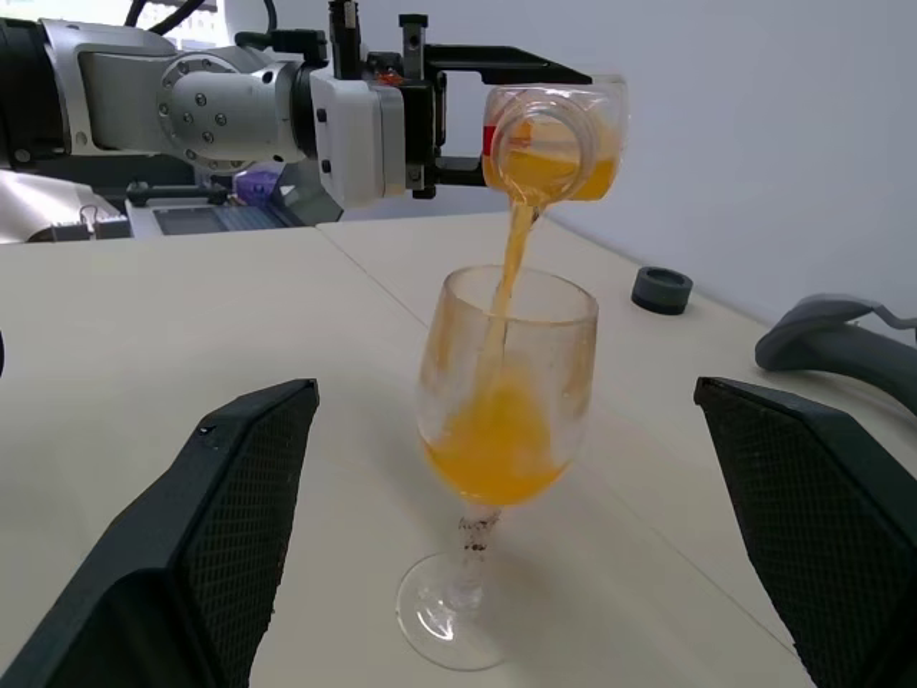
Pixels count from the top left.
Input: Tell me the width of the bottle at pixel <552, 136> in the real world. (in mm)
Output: Somewhere near 59 millimetres.
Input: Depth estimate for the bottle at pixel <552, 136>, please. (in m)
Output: That's 0.225 metres.
